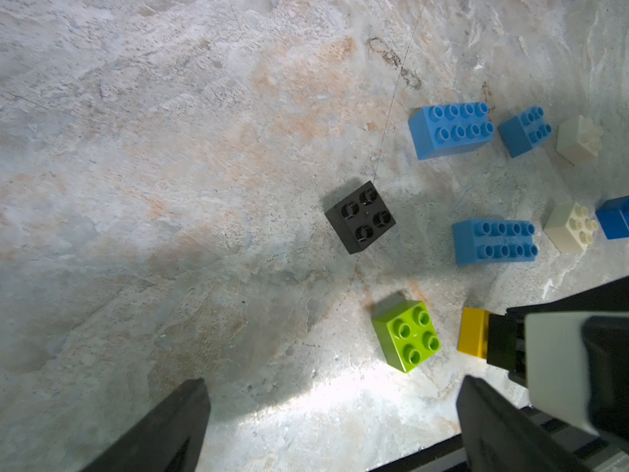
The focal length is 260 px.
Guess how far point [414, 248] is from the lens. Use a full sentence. Point [414, 248] lies at roughly 7.7 in from the camera.
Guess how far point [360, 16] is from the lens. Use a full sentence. Point [360, 16] lies at roughly 8.4 in from the camera.
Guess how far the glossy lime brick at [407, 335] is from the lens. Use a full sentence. The glossy lime brick at [407, 335] lies at roughly 6.2 in from the camera.
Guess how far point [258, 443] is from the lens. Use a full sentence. Point [258, 443] lies at roughly 5.8 in from the camera.
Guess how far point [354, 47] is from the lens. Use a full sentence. Point [354, 47] lies at roughly 8.1 in from the camera.
